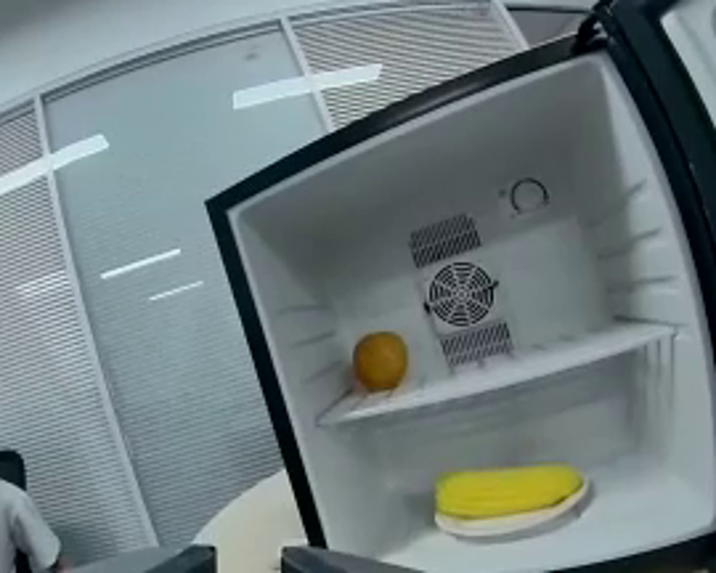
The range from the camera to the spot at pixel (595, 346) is 382 millimeters.
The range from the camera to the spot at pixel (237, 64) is 1566 millimeters.
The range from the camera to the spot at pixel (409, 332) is 545 millimeters.
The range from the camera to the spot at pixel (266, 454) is 1306 millimeters.
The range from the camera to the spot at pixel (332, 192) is 419 millimeters.
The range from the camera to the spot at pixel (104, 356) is 1217 millimeters.
